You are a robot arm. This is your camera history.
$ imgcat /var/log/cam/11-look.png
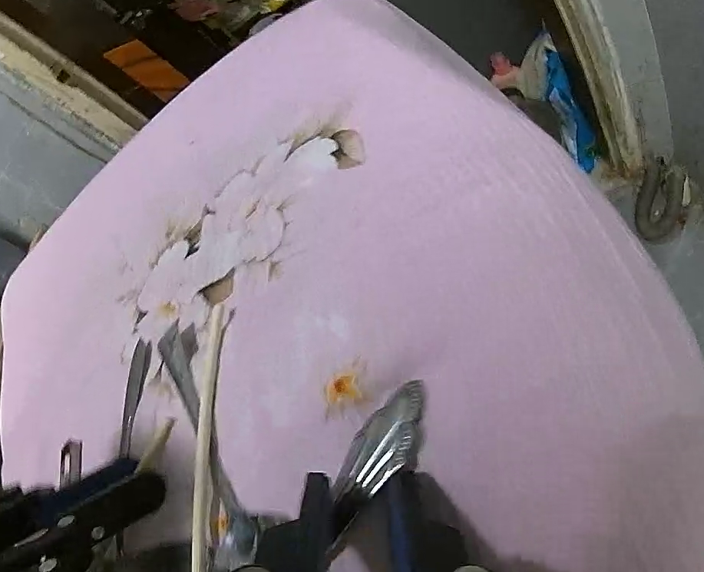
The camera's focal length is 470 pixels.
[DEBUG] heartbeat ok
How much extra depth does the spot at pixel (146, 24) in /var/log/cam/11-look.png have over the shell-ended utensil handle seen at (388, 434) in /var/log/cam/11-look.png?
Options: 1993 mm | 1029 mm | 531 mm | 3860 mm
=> 1029 mm
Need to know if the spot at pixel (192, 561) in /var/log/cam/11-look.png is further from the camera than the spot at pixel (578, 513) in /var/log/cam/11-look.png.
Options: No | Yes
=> Yes
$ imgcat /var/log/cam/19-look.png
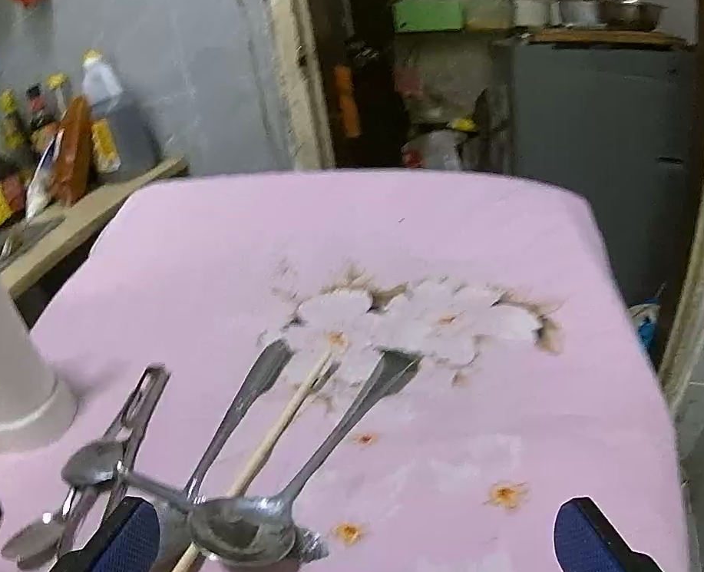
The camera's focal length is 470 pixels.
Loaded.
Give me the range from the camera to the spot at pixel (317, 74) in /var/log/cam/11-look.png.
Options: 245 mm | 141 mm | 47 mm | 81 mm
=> 245 mm
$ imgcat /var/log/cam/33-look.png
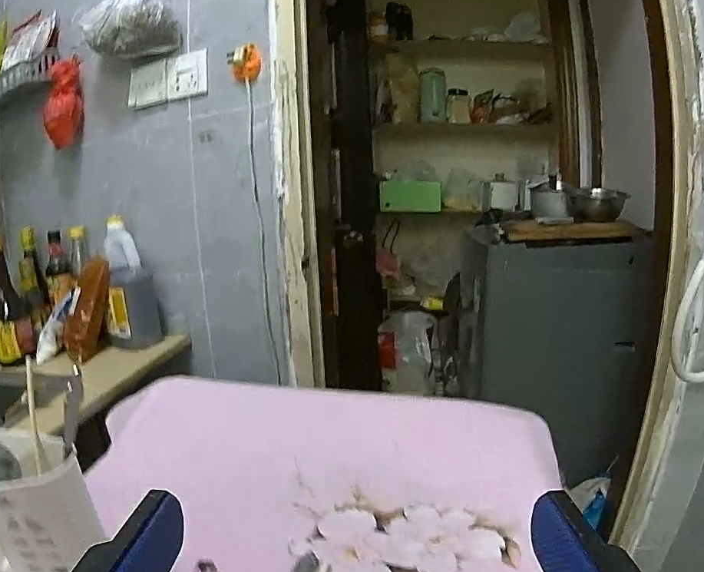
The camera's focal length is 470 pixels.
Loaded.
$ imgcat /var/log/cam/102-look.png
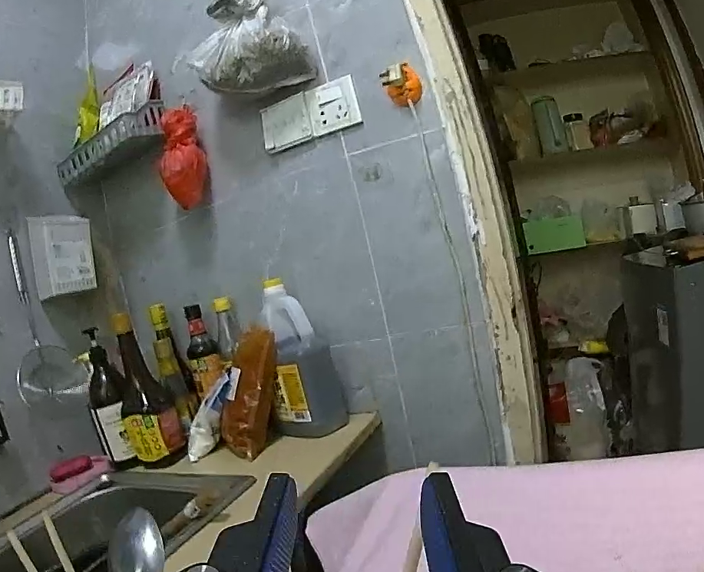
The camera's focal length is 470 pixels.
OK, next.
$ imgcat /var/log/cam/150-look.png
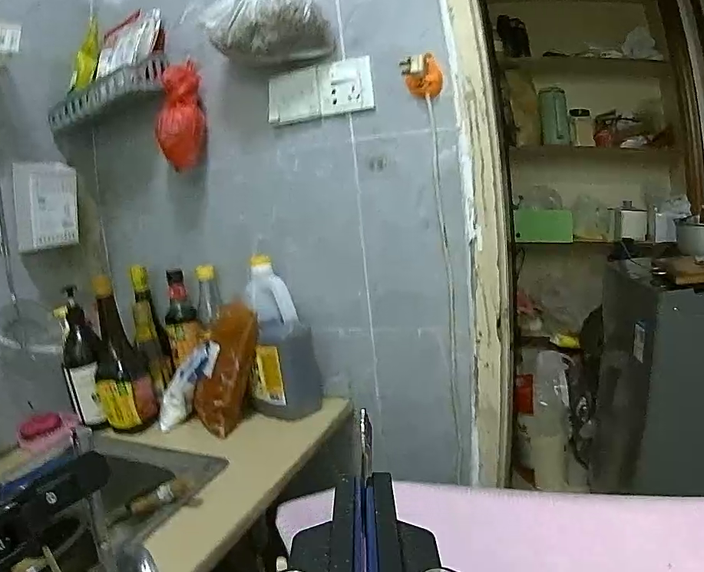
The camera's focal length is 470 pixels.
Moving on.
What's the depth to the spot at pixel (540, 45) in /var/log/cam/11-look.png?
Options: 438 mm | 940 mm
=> 940 mm
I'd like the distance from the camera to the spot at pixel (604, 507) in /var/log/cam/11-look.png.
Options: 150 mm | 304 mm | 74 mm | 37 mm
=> 74 mm
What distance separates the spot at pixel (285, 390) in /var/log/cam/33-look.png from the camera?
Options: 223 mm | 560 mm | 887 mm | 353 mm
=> 560 mm
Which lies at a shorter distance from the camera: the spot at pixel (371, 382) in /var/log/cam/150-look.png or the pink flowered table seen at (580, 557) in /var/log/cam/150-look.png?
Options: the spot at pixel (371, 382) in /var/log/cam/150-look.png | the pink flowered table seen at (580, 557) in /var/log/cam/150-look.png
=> the pink flowered table seen at (580, 557) in /var/log/cam/150-look.png
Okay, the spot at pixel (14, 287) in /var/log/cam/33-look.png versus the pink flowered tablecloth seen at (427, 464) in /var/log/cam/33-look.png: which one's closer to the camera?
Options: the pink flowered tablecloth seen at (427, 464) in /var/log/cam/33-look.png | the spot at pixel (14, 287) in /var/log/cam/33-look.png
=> the pink flowered tablecloth seen at (427, 464) in /var/log/cam/33-look.png
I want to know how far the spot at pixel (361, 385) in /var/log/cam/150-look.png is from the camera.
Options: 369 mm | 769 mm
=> 769 mm
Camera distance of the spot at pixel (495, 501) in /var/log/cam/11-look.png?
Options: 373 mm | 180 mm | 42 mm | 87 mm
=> 87 mm
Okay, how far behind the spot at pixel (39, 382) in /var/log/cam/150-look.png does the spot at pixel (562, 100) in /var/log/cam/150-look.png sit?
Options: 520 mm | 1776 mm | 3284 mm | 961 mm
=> 961 mm
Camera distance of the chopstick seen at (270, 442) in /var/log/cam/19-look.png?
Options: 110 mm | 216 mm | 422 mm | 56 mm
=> 216 mm
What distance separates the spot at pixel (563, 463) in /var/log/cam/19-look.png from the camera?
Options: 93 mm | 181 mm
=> 181 mm
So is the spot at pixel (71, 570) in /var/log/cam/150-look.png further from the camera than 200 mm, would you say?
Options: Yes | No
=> Yes
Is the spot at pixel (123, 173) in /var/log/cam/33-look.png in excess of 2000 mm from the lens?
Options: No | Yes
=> No
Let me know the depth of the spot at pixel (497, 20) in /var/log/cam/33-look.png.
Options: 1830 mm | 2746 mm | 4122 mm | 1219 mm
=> 1830 mm
